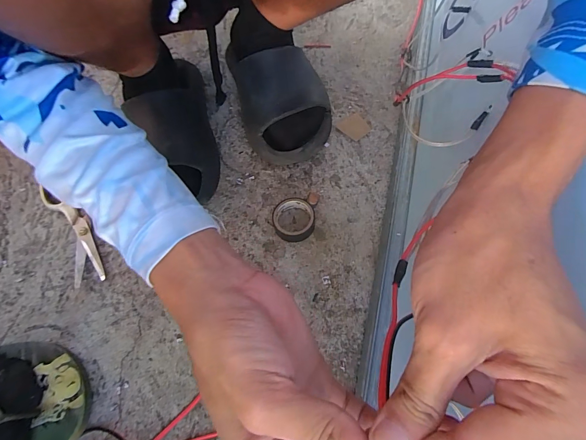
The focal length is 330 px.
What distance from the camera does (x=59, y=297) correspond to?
1.254ft

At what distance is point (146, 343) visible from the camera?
35.2 centimetres

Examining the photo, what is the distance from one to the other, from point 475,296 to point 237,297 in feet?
0.358

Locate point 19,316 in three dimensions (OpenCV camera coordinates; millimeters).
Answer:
(-313, 110, 375)

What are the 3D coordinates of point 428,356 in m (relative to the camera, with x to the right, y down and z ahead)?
(0.051, 0.051, 0.124)

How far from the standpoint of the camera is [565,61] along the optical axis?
137mm

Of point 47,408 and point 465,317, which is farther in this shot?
point 47,408

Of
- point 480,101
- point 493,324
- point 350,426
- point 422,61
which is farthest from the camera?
point 422,61

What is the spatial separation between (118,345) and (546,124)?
40.2cm

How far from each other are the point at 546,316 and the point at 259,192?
35.5 cm

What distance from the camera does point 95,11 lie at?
21.1cm

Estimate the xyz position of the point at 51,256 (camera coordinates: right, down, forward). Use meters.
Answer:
(-0.299, 0.045, 0.406)

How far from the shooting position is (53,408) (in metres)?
0.313

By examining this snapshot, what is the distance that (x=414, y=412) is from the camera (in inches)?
5.01

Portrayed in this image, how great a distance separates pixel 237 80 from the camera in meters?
0.498

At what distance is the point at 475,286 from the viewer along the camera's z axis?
4.72 inches

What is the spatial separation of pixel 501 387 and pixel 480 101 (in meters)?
0.281

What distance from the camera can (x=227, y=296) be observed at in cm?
17.0

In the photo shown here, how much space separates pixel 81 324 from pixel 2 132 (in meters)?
0.228

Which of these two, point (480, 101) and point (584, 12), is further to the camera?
point (480, 101)

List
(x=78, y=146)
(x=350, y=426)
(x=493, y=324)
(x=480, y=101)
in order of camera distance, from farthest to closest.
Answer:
(x=480, y=101), (x=78, y=146), (x=350, y=426), (x=493, y=324)

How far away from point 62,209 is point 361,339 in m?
0.401

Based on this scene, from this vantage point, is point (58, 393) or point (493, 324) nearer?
point (493, 324)
